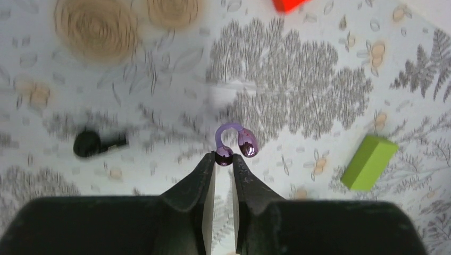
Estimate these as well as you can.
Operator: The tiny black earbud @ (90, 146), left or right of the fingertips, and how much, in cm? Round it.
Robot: 8 centimeters to the left
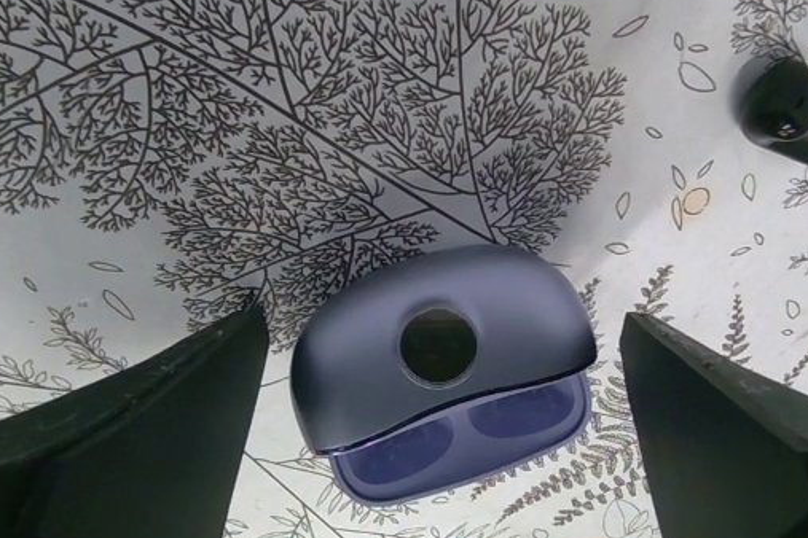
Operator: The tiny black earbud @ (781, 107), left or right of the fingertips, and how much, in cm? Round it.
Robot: 7 centimeters to the right
